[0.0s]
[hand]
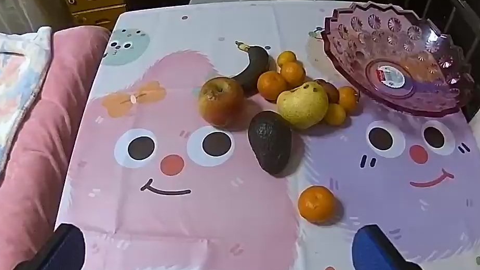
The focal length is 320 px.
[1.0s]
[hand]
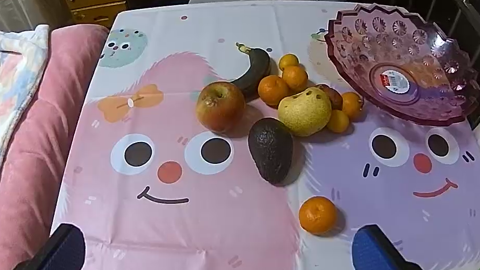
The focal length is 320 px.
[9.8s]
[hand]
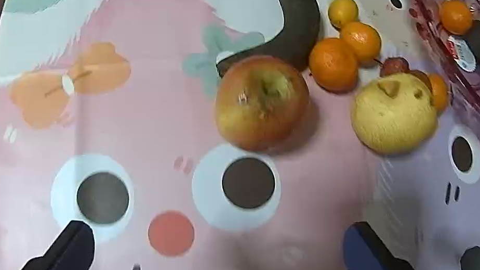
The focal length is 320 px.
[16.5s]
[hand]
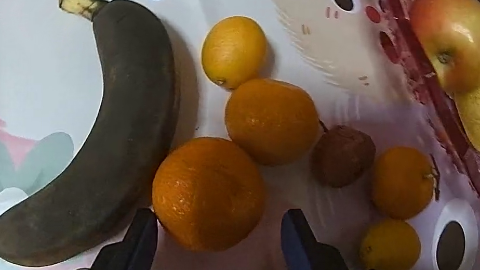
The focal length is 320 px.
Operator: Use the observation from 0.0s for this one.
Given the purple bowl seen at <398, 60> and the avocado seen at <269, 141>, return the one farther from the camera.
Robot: purple bowl
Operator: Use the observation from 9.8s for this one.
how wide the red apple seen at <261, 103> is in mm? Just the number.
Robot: 62
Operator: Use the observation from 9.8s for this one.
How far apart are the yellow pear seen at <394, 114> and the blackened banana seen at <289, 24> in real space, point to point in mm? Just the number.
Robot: 117
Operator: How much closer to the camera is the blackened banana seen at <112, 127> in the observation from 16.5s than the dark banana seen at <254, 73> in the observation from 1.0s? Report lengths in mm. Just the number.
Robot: 364
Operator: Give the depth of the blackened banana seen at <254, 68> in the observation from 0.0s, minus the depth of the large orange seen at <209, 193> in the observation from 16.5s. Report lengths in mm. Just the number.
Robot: 390
